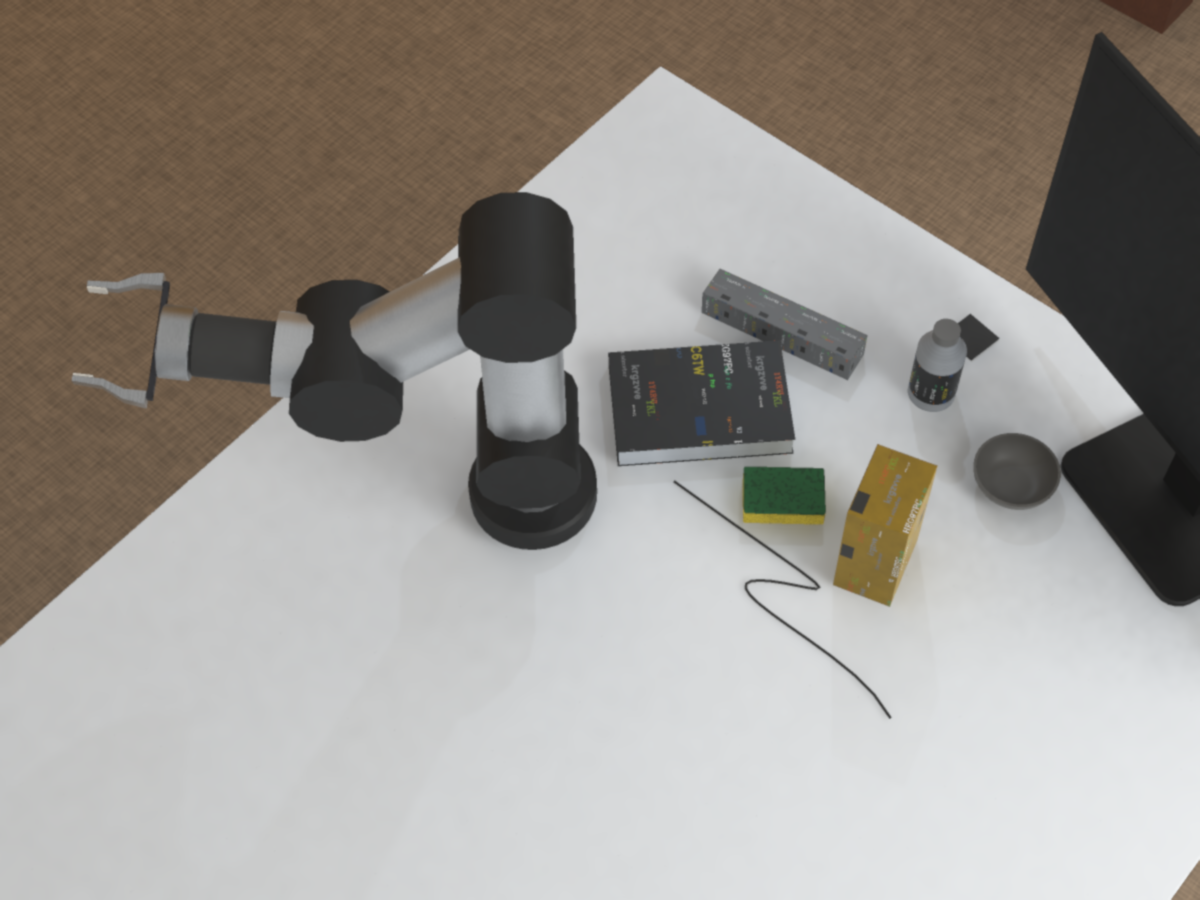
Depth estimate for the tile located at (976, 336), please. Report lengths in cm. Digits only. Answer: 213
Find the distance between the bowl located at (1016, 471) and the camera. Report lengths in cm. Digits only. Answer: 203
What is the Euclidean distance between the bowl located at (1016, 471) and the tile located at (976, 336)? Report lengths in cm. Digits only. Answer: 19
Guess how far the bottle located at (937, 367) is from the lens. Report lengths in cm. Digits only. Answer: 200
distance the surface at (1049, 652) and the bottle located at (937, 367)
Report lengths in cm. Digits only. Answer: 34
